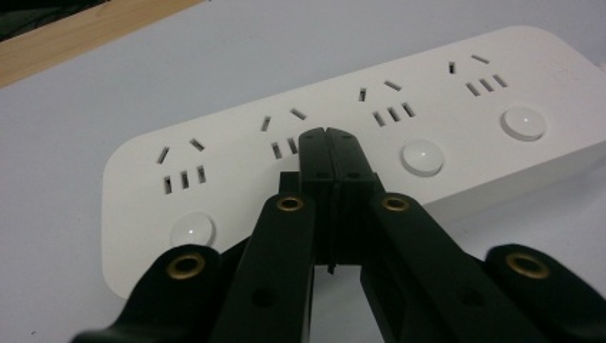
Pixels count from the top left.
<question>Locate a white power strip and estimate the distance from the camera (inches).</question>
<answer>x=429, y=113, 4.8 inches</answer>
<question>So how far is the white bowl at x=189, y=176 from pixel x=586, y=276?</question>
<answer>I can't answer that: there isn't a white bowl in the photo.</answer>
